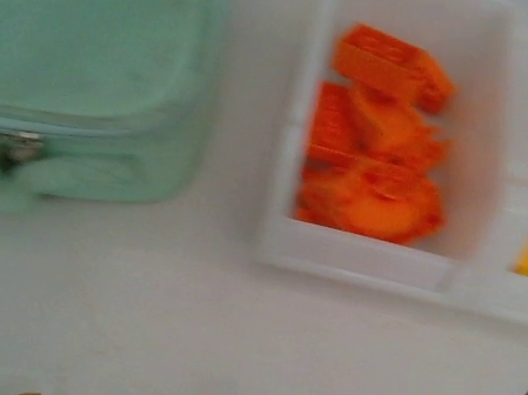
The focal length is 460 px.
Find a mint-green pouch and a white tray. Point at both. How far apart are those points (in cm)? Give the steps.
Mint-green pouch: at (58, 80), depth ≈ 19.9 cm
White tray: at (505, 48), depth ≈ 26.1 cm
Offset in the image plane ≈ 22.8 cm
Depth offset = 26.1 - 19.9 = 6.2 cm
Distance = √(offset in the image plane² + depth offset²) = √(22.8² + 6.2²) = 23.6 cm
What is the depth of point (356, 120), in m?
0.279
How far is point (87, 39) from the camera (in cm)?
21.0
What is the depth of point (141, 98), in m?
0.199
